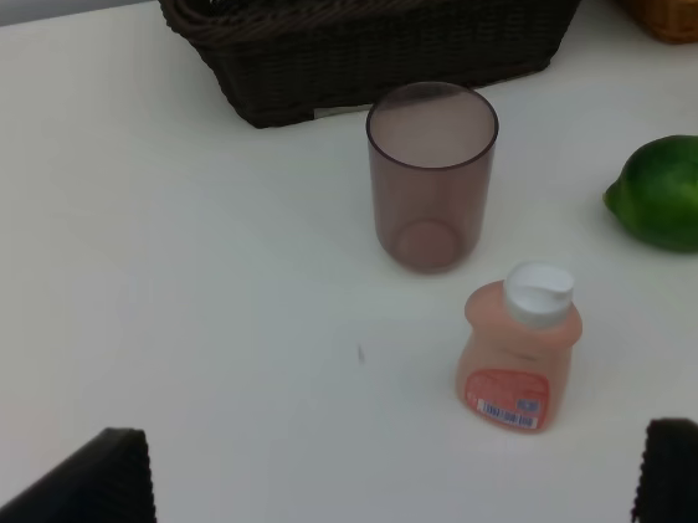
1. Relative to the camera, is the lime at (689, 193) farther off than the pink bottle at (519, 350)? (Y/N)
Y
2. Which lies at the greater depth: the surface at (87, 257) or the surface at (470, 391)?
The surface at (87, 257)
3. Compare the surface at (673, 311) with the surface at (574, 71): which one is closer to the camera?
The surface at (673, 311)
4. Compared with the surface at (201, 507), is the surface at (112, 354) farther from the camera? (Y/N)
Y
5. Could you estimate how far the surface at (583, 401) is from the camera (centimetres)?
Roughly 40.1 cm
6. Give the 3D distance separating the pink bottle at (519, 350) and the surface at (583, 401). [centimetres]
Roughly 9.6 cm
